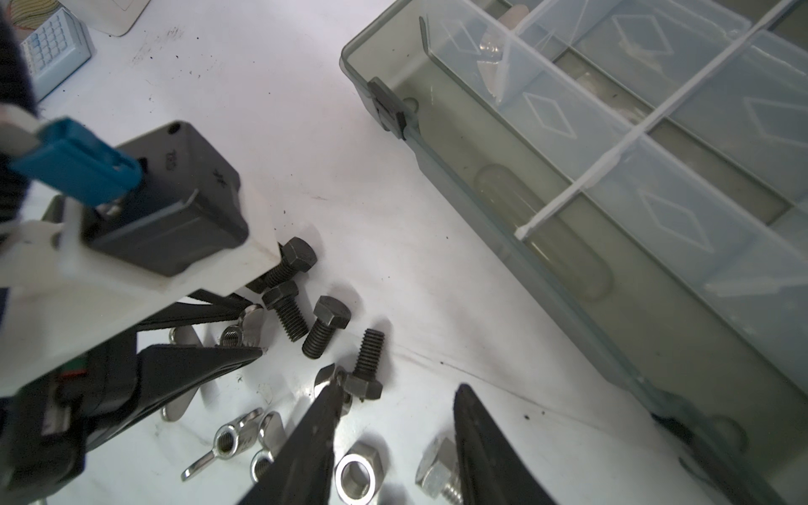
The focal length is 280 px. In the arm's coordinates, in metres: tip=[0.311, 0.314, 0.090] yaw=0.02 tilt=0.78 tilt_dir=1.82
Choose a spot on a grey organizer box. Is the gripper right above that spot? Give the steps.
Grey organizer box: pixel (604, 127)
Where the gripper would land: (419, 367)
Offset right in the image ≈ 0.092 m
Offset up in the image ≈ 0.101 m
Image right, in the arm's axes = (cos(yaw), sin(yaw)) = (cos(0.02), sin(0.02)) = (1.000, 0.020)
Image up, in the arm's axes = (-sin(yaw), cos(yaw)) = (-0.020, 1.000)
Move = offset right × image right + offset up × image up = 0.092 × (1.000, 0.020) + 0.101 × (-0.020, 1.000) = (0.090, 0.103) m
Target = tip + move = (0.311, 0.314) + (0.090, 0.103) = (0.401, 0.417) m
Distance to move = √(0.090² + 0.103²) = 0.137 m
Lined up (within 0.02 m)? 0.137 ≥ 0.02, so no
